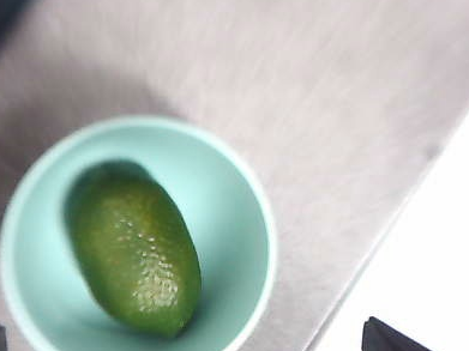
Cropping away the half of the image with the avocado, which half would be kept, left or right? -> right
To put the avocado dead centre, is aiming the camera a bit more to the left the correct fix? -> yes
